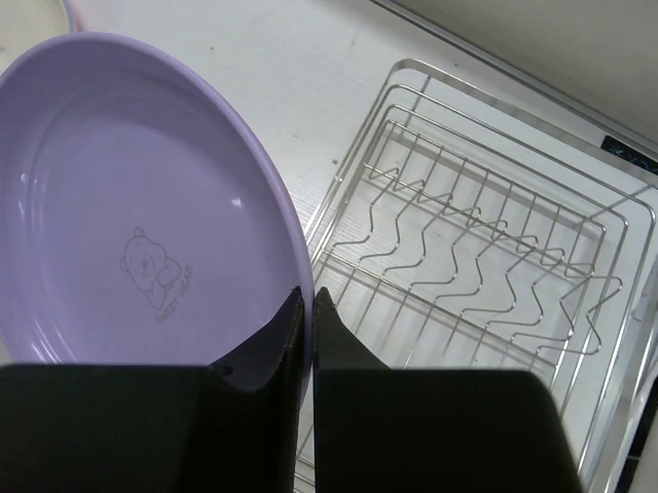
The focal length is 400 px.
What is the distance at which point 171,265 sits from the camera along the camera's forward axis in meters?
0.19

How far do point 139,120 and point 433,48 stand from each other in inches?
17.22

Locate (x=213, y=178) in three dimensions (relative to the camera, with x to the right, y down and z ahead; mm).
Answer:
(-49, -32, 171)

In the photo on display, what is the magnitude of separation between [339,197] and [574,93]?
32.5 cm

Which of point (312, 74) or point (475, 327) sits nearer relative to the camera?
point (475, 327)

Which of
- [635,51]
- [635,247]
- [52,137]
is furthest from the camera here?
[635,247]

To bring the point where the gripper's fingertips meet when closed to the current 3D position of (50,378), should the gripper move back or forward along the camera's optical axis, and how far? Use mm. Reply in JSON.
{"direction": "back", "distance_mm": 117}

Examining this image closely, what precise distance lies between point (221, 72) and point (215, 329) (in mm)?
397

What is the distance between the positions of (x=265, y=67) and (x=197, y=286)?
0.39 m

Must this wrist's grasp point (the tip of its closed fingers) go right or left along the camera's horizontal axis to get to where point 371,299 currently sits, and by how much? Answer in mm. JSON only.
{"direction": "right", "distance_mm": 52}

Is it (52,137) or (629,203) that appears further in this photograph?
(629,203)

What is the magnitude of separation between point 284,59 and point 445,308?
35.3cm

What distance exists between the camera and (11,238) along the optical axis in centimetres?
20.7

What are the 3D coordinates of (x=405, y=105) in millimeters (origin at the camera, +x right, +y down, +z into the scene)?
(92, -178, 485)

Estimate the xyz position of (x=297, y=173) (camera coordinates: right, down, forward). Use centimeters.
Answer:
(-3.6, -9.1, 46.3)

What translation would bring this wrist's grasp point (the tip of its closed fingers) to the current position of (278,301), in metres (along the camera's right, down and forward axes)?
(-0.015, 0.003, 0.016)

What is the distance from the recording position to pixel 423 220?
1.505 feet

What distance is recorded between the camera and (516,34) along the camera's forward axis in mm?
470

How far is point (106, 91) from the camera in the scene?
0.564 ft

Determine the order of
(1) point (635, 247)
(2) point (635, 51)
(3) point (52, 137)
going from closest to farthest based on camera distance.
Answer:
1. (3) point (52, 137)
2. (2) point (635, 51)
3. (1) point (635, 247)

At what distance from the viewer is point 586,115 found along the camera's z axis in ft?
1.64

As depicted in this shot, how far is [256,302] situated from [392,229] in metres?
0.30

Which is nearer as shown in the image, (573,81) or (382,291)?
(382,291)

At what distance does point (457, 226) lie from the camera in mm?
459

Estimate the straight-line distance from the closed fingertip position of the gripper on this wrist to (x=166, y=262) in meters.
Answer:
0.08

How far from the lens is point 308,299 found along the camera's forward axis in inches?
5.11

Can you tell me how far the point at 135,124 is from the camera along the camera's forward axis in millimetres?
178
